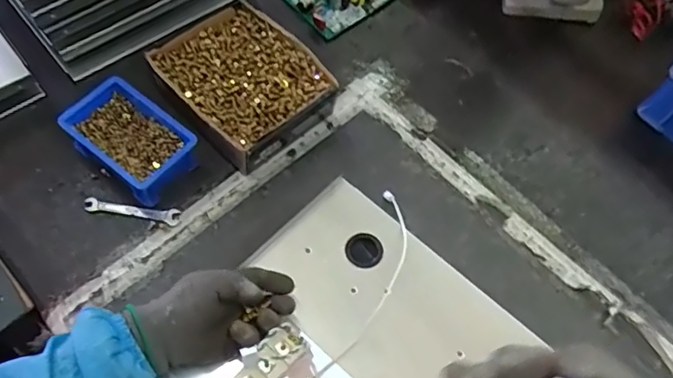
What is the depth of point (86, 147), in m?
0.646
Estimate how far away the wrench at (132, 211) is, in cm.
66.8
